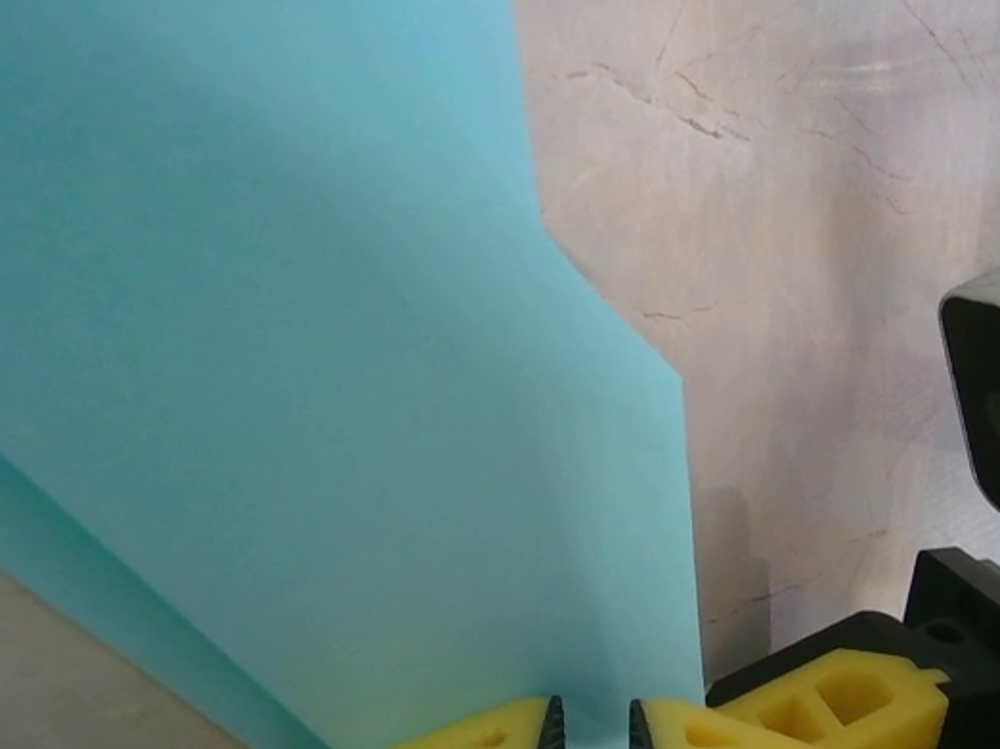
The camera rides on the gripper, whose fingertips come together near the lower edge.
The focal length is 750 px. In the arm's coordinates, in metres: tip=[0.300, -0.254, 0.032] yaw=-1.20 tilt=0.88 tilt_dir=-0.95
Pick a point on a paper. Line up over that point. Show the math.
Paper: at (333, 375)
Spot straight below the gripper: (576, 727)
Offset right in the image ≈ -0.024 m
Offset up in the image ≈ 0.048 m
Image right, in the arm's axes = (cos(yaw), sin(yaw)) = (cos(-1.20), sin(-1.20)) = (0.362, -0.932)
Image up, in the arm's axes = (-sin(yaw), cos(yaw)) = (0.932, 0.362)
Move = offset right * image right + offset up * image up = -0.024 * (0.362, -0.932) + 0.048 * (0.932, 0.362) = (0.036, 0.040) m
Target = tip + move = (0.300, -0.254) + (0.036, 0.040) = (0.336, -0.214) m
Length of the move = sqrt(0.036^2 + 0.040^2) = 0.054 m
Lined up to begin with (within 0.02 m)? 0.054 >= 0.02, so no
